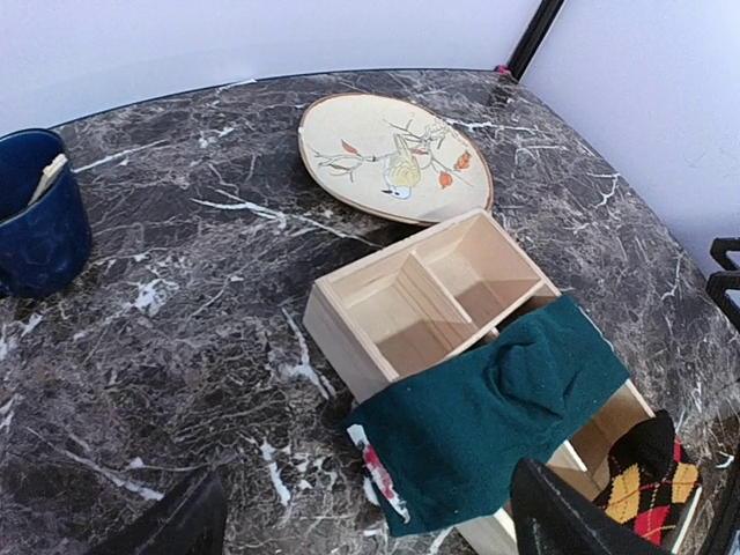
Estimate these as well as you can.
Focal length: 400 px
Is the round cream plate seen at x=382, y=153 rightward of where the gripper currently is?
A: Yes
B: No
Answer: A
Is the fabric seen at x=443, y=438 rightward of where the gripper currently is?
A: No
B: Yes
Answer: B
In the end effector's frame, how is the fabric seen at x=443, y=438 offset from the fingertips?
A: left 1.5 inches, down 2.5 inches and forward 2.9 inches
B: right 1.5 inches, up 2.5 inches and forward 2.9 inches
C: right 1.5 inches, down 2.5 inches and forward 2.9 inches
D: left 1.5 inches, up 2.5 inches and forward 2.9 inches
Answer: C
